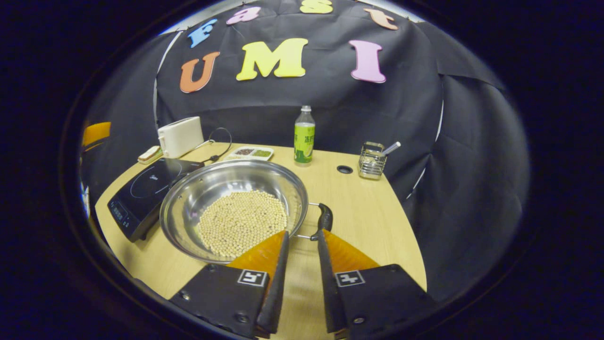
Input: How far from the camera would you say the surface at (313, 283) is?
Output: About 168 mm from the camera.
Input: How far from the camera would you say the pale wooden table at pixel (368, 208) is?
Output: About 333 mm from the camera.
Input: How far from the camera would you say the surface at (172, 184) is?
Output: About 273 mm from the camera.
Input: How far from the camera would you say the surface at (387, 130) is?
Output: About 673 mm from the camera.
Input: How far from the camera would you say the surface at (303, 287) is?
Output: About 160 mm from the camera.
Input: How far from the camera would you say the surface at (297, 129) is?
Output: About 449 mm from the camera.
